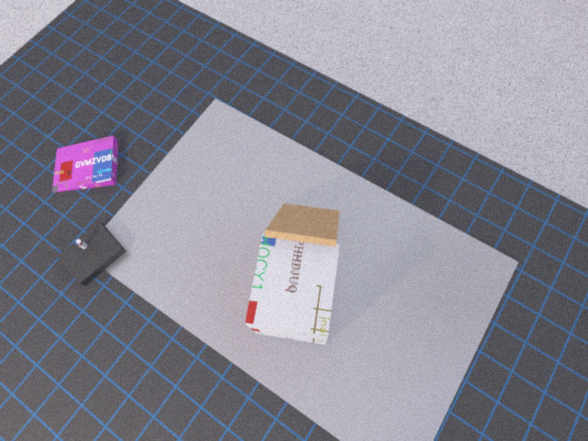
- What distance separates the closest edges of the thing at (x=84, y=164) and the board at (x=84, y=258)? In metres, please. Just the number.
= 0.06
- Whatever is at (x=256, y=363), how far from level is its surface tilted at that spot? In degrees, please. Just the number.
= 0
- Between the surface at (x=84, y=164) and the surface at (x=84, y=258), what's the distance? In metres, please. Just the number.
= 0.14
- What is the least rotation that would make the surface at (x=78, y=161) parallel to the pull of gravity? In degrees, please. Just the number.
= 81
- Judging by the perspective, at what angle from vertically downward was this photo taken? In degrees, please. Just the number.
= 22
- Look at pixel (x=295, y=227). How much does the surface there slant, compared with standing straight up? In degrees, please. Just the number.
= 37
